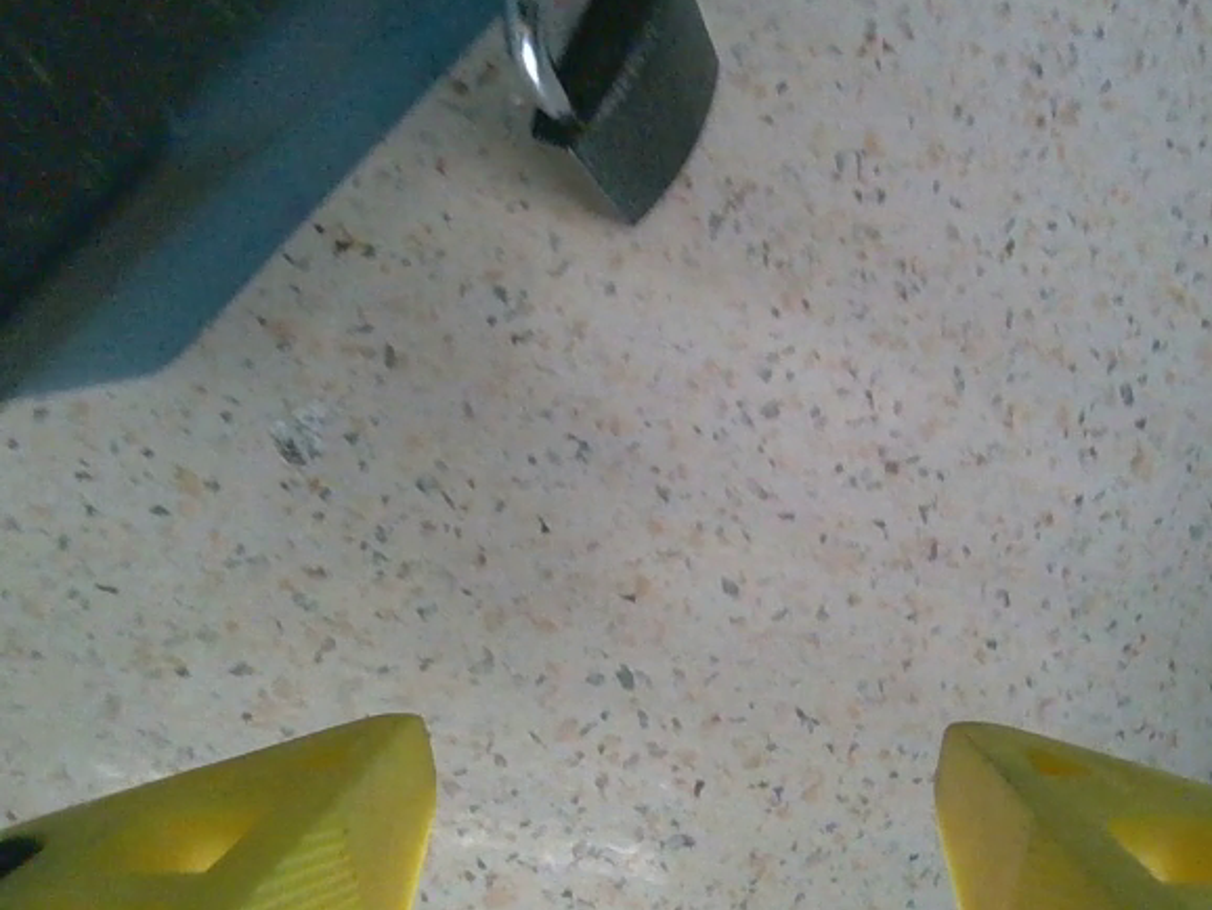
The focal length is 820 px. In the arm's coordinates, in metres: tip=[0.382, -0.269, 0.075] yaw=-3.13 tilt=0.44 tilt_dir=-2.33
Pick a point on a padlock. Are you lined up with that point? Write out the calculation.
Padlock: at (630, 87)
Going straight down, the gripper lands at: (579, 598)
Offset right in the picture ≈ 0.003 m
Offset up in the picture ≈ 0.082 m
Picture right, in the arm's axes = (cos(yaw), sin(yaw)) = (cos(-3.13), sin(-3.13)) = (-1.000, -0.012)
Picture up, in the arm's axes = (-sin(yaw), cos(yaw)) = (0.012, -1.000)
Move = offset right · picture right + offset up · picture up = 0.003 · (-1.000, -0.012) + 0.082 · (0.012, -1.000) = (-0.002, -0.082) m
Target = tip + move = (0.382, -0.269) + (-0.002, -0.082) = (0.380, -0.351) m
Length of the move = √((-0.002)² + (-0.082)²) = 0.082 m
Lined up (within 0.02 m)? 0.082 ≥ 0.02, so no
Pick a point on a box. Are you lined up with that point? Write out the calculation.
Box: at (191, 172)
Going straight down, the gripper lands at: (579, 598)
Offset right in the picture ≈ -0.045 m
Offset up in the picture ≈ 0.063 m
Picture right, in the arm's axes = (cos(yaw), sin(yaw)) = (cos(-3.13), sin(-3.13)) = (-1.000, -0.012)
Picture up, in the arm's axes = (-sin(yaw), cos(yaw)) = (0.012, -1.000)
Move = offset right · picture right + offset up · picture up = -0.045 · (-1.000, -0.012) + 0.063 · (0.012, -1.000) = (0.046, -0.062) m
Target = tip + move = (0.382, -0.269) + (0.046, -0.062) = (0.428, -0.331) m
Length of the move = √(0.046² + (-0.062)²) = 0.077 m
Lined up (within 0.02 m)? 0.077 ≥ 0.02, so no
